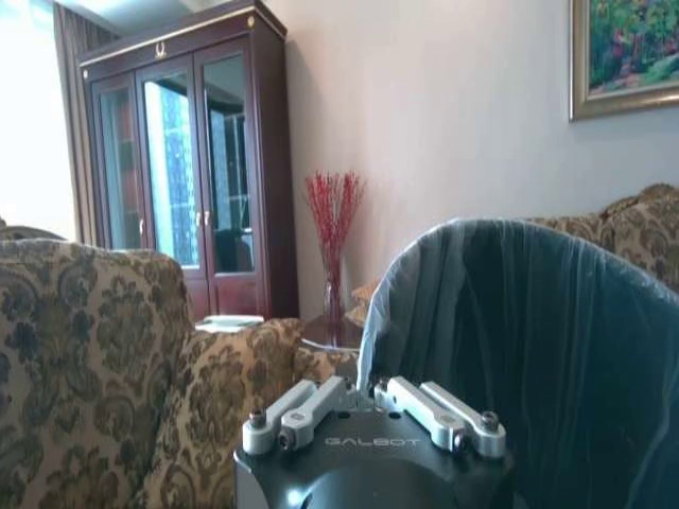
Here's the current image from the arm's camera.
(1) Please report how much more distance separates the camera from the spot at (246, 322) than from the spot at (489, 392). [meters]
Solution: 1.70
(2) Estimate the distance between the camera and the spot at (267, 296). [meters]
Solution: 2.20
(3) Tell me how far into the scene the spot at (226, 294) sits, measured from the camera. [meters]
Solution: 2.30
